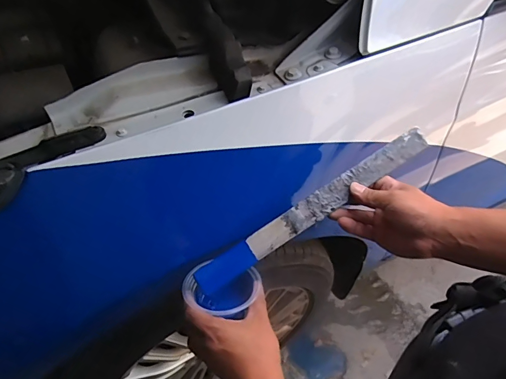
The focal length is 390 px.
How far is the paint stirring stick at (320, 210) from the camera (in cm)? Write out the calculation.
Edge pixels: (199, 285), (422, 136)
True size ~ 33.5 cm
Size in the image = sqrt((422 - 199)**2 + (285 - 136)**2) = 268 px
Depth = focal length * true size / size in the image = 390 * 33.5 / 268 = 48.8 cm
